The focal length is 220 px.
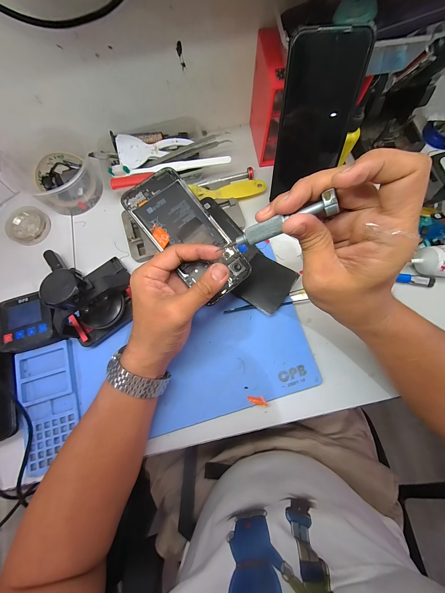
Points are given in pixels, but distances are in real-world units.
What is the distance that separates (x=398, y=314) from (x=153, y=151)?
1.307 ft

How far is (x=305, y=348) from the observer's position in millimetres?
295

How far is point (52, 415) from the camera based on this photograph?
0.280 m

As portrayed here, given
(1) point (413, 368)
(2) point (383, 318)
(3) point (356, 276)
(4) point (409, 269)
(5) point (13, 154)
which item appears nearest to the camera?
(3) point (356, 276)

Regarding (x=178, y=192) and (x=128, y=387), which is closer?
(x=128, y=387)

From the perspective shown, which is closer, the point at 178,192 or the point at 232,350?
the point at 178,192

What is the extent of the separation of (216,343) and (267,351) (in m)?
0.070

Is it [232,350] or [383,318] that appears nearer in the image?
[383,318]

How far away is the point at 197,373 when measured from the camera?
0.291 m

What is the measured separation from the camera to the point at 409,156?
0.412ft

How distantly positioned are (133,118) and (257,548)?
0.589 metres

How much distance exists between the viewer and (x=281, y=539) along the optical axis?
23.7 centimetres

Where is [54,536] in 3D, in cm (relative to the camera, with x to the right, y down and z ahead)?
(-15.2, 21.8, 19.9)

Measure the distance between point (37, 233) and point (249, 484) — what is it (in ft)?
1.636

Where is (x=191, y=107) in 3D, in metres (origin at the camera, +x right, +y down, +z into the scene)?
(-0.049, -0.300, 0.349)

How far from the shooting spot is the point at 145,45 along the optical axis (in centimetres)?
27.5

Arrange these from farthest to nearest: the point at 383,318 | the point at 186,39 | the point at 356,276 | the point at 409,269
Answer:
1. the point at 409,269
2. the point at 186,39
3. the point at 383,318
4. the point at 356,276

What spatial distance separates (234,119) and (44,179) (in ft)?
1.102

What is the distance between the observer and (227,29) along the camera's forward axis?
27.7 centimetres

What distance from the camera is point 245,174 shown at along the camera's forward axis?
36.1 cm

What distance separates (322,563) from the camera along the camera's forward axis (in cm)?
22.2

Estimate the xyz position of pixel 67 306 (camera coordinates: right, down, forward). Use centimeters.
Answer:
(-14.9, 1.0, 21.1)

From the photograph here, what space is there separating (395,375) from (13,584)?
40.5cm
